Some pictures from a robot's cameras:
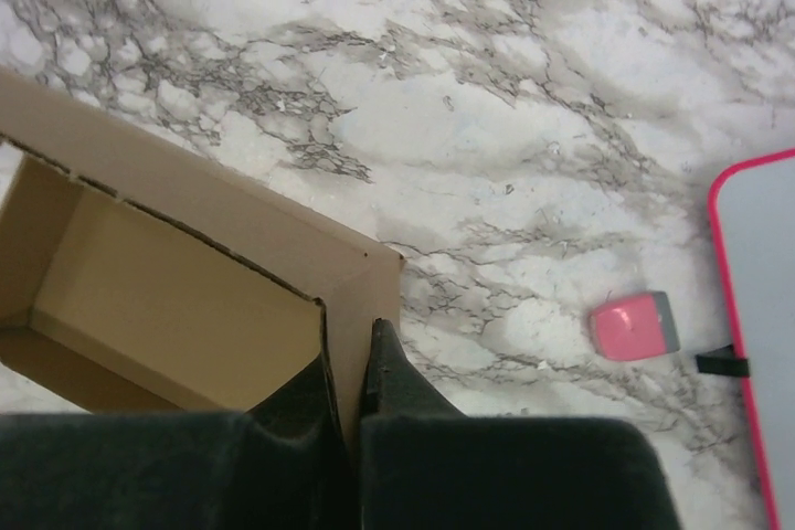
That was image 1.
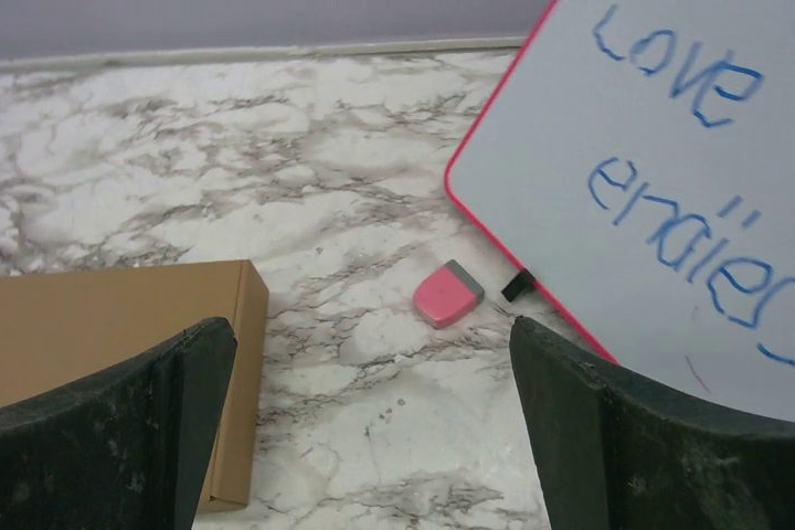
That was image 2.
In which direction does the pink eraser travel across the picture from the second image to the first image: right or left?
Right.
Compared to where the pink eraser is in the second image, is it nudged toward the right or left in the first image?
Right.
